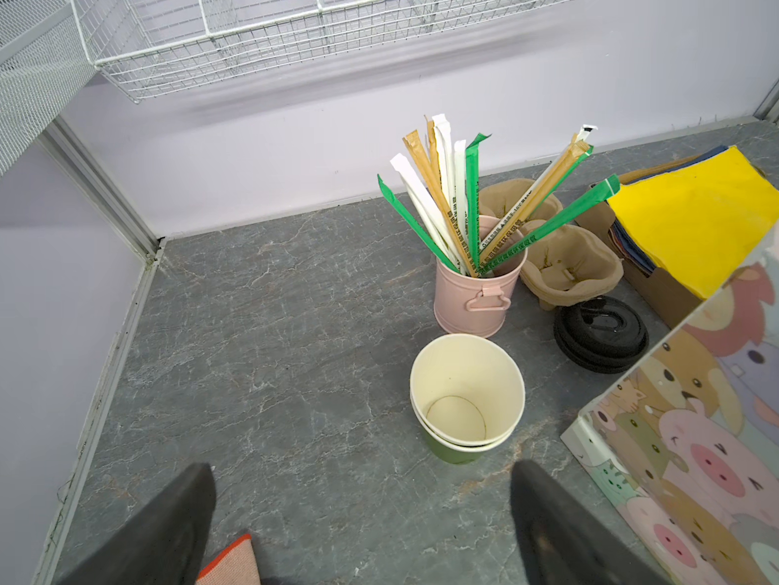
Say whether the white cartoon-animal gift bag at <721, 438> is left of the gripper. No
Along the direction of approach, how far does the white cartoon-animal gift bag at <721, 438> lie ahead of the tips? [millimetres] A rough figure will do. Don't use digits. Seventy-one millimetres
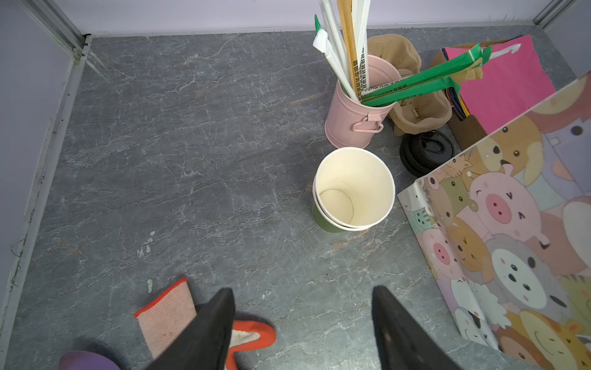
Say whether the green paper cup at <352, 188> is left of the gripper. No
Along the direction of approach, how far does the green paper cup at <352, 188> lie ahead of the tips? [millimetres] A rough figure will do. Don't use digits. Two hundred eleven millimetres
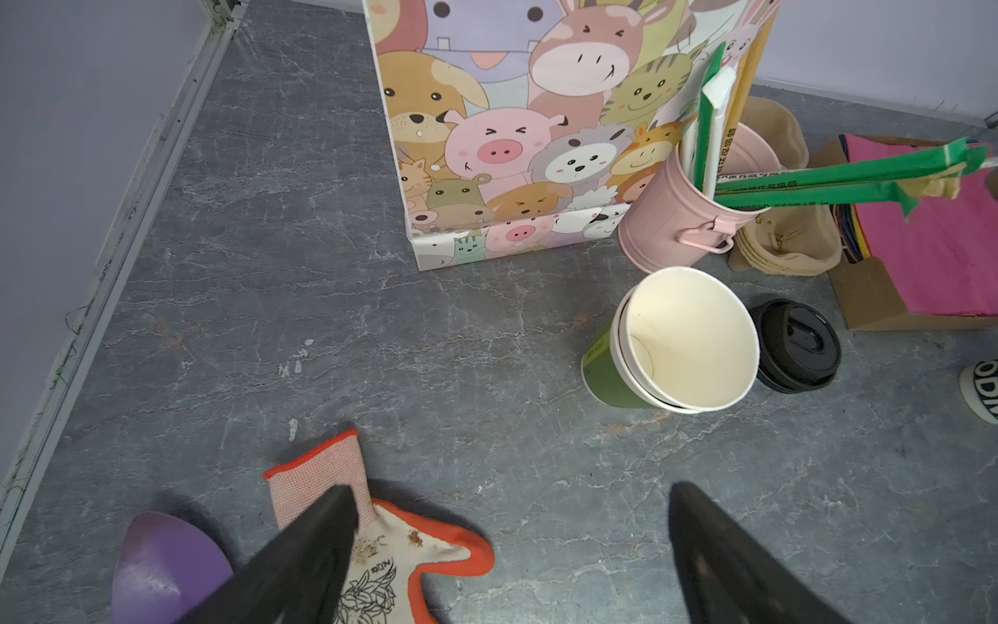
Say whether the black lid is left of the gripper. No
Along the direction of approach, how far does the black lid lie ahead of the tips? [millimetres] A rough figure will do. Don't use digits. Two hundred eighteen millimetres
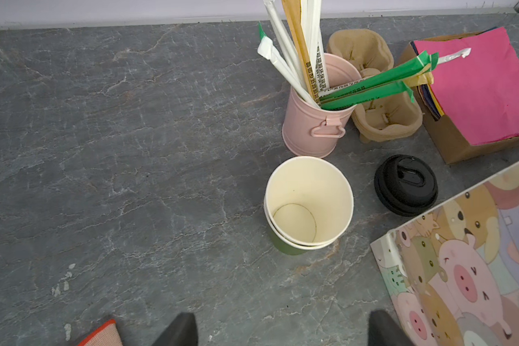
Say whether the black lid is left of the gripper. No
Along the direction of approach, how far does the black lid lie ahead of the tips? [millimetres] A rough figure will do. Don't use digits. Two hundred eighty-two millimetres
